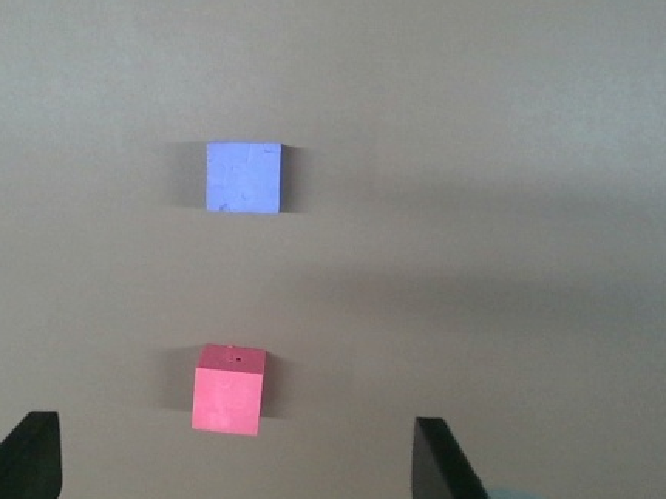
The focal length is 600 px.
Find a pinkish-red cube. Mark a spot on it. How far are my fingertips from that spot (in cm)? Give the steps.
Where the fingertips would meet: at (237, 450), depth: about 16.4 cm
Pinkish-red cube: at (232, 390), depth: about 53.2 cm
Ahead = object depth - fingertip depth = 53.2 - 16.4 = 36.8 cm
Right of the fingertips: about -2.8 cm
Down from the fingertips: about 8.5 cm
Straight-line distance = sqrt(ahead^2 + right^2 + down^2) = sqrt(36.8^2 + (-2.8)^2 + 8.5^2) = 37.9 cm
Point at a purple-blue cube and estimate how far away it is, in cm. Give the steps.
Location: (244, 176)
Opposite edges: (206, 176), (283, 179)
Size in pixels = sqrt((283 - 206)^2 + (179 - 176)^2) = 77 px
Real size: about 6.5 cm
Depth = focal length * real size / size in pixels = 600 * 6.5 / 77 = 50.6 cm
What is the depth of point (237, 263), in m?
0.575
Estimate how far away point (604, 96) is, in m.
0.542
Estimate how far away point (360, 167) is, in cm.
55.8
